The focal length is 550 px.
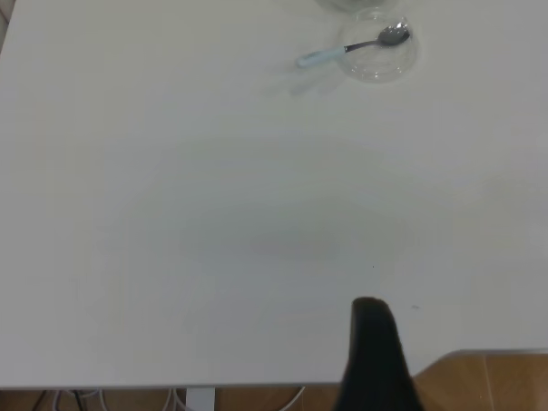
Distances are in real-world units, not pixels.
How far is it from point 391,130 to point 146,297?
0.914 ft

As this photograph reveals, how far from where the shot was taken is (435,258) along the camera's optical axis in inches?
19.05

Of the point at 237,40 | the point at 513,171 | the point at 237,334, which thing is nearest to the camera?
the point at 237,334

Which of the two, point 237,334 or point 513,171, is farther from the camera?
point 513,171

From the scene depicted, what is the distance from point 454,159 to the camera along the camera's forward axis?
1.728ft

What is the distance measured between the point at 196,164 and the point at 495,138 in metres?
0.288

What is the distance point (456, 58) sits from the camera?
1.895ft

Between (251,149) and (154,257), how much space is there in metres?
0.139

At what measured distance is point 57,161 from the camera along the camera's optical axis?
1.765 feet

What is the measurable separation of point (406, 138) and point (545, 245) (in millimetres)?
157

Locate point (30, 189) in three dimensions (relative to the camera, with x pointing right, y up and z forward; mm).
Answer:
(-226, 15, 525)

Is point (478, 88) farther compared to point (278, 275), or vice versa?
point (478, 88)

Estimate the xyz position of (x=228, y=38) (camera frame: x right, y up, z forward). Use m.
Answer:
(-0.049, 0.179, 0.599)

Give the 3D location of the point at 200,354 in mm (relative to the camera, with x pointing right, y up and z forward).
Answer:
(-60, -121, 454)

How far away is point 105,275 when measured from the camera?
486 millimetres

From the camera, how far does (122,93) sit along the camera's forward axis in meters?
0.571

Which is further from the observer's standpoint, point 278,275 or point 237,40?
point 237,40

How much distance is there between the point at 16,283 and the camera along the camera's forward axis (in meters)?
0.486

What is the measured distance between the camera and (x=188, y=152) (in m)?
0.539

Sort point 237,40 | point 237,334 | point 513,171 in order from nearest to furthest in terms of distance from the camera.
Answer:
point 237,334 → point 513,171 → point 237,40

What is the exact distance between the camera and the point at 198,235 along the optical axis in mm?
500

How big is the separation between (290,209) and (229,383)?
0.162 m

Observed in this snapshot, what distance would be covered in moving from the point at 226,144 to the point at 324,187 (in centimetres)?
10.5
